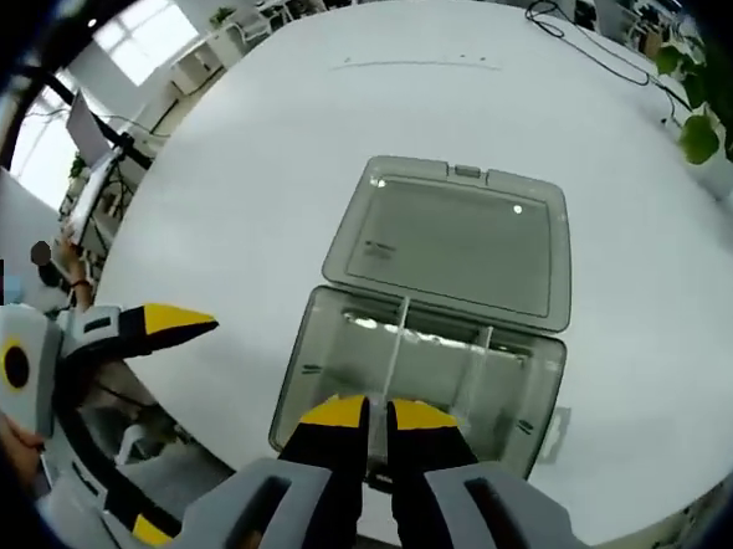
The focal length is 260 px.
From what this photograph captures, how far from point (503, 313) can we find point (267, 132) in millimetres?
364

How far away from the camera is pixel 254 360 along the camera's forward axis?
0.209m

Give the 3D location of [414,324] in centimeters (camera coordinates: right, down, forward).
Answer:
(3.3, 3.5, 17.7)

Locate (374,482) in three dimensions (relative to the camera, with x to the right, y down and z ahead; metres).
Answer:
(0.003, 0.122, 0.119)

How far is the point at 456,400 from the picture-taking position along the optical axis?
159 millimetres

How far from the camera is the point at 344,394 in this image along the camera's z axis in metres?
0.180

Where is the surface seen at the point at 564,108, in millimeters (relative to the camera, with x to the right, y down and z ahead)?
(249, -217, 213)

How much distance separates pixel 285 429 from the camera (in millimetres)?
143

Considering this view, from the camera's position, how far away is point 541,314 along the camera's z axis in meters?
0.137

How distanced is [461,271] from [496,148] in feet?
0.489

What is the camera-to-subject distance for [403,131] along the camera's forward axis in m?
0.251

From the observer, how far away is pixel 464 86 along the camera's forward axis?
0.258 meters

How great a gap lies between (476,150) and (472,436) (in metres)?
0.248

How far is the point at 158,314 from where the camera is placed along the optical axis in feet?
0.389

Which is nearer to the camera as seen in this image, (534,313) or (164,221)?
(534,313)

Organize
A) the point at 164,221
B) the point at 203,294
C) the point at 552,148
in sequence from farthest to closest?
1. the point at 164,221
2. the point at 203,294
3. the point at 552,148

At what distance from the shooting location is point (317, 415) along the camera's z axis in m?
0.086

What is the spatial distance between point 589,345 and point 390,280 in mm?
165

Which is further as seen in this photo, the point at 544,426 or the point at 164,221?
the point at 164,221

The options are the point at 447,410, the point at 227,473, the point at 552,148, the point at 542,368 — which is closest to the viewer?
the point at 542,368

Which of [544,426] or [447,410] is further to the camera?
[447,410]

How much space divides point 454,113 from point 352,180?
0.143 metres

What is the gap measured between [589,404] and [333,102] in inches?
17.09
